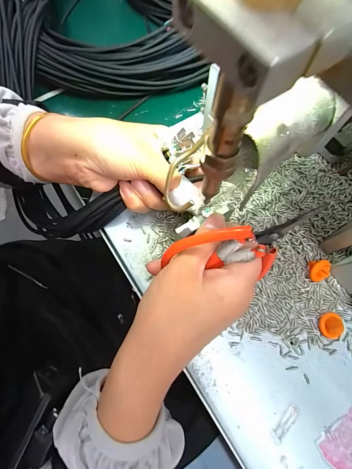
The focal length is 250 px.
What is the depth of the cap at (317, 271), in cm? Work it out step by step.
Edges: (307, 269), (330, 269)
True size: about 2.0 cm
Size in the image = 330 - 307 = 23 px
Depth = focal length * true size / size in the image = 250 * 2.0 / 23 = 21.7 cm
